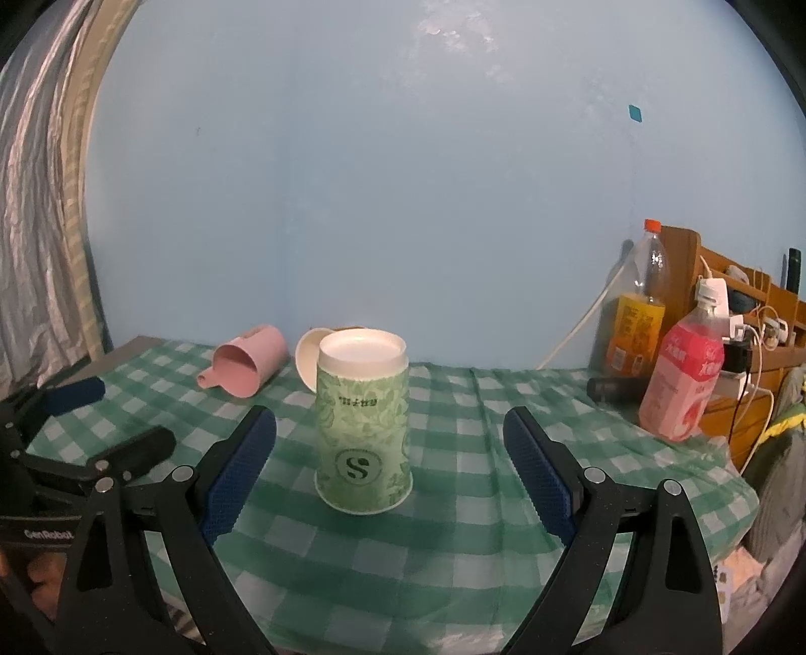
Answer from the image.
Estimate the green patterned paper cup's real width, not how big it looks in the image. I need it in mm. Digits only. 62
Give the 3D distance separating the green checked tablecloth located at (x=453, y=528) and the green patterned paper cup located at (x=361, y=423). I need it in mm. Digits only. 117
